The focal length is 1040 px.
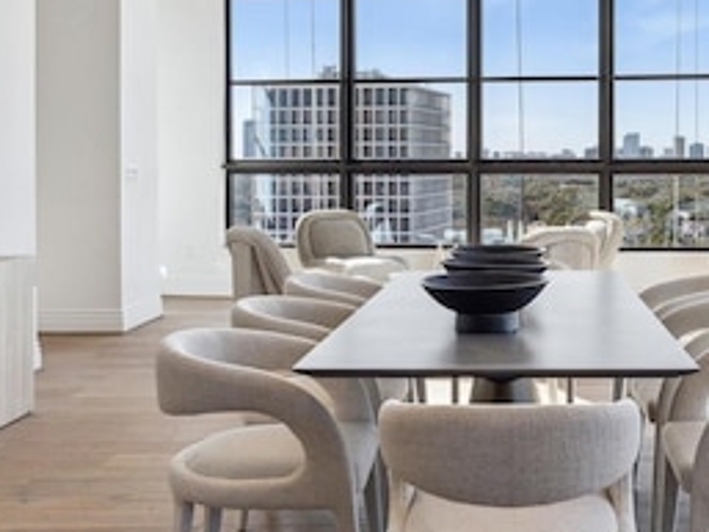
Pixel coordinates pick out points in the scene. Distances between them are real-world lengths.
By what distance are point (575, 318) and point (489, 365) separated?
0.81 meters

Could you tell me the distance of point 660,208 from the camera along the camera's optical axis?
8756 mm

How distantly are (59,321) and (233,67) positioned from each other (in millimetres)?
2981

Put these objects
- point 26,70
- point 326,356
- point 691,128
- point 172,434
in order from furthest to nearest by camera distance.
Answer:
point 691,128, point 26,70, point 172,434, point 326,356

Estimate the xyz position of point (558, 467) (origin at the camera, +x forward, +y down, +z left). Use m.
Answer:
(2.07, 0.39, -0.40)

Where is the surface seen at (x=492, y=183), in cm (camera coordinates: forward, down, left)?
(922, -73, -123)

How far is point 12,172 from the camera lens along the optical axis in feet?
21.3

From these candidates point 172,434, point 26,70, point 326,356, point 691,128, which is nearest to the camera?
point 326,356

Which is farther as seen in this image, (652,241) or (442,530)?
(652,241)

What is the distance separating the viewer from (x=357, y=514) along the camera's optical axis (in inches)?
116

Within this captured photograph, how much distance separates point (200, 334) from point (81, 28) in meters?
5.19

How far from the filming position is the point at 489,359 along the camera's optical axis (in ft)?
8.90

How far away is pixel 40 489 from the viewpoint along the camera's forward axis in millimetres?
4465

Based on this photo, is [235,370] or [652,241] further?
[652,241]

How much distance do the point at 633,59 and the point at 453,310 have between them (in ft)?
20.4

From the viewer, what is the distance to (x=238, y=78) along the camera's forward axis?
9866 millimetres

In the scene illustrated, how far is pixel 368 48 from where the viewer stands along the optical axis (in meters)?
9.45

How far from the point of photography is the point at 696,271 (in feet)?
28.0

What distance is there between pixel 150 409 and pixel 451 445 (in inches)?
150

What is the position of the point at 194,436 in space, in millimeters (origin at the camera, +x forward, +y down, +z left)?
(5172, 776, 712)

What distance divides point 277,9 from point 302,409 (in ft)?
24.3

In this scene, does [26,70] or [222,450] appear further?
[26,70]

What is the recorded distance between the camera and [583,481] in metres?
2.10
